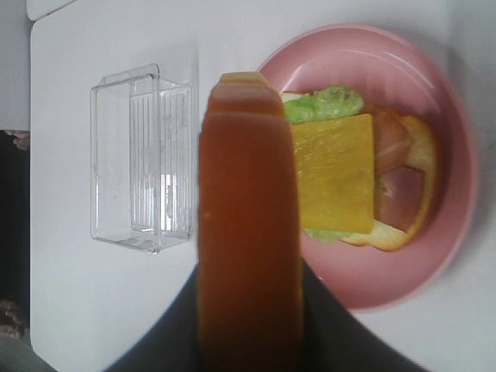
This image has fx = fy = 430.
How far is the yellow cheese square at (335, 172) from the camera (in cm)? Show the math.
Physical span ≈ 8.2 cm
Edges: (331, 121), (341, 230)
Span in the image = sqrt((341 - 331)^2 + (230 - 121)^2) = 109 px
Depth = focal length * physical span / span in the image = 430 * 8.2 / 109 = 32.3 cm
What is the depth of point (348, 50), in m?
0.335
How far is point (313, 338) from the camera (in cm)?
8.0
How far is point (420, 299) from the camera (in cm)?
30.7
